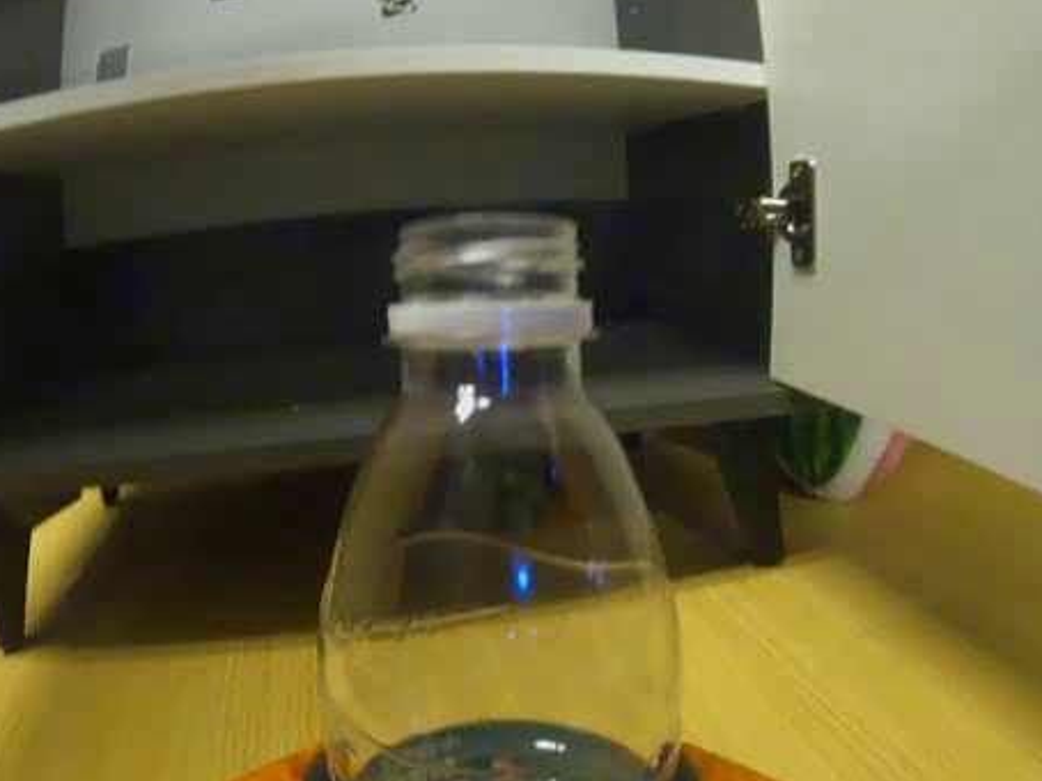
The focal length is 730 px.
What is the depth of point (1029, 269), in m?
0.201
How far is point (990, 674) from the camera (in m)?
0.295
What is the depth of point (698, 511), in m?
0.502
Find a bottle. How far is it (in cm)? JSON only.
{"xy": [494, 623], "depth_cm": 9.3}
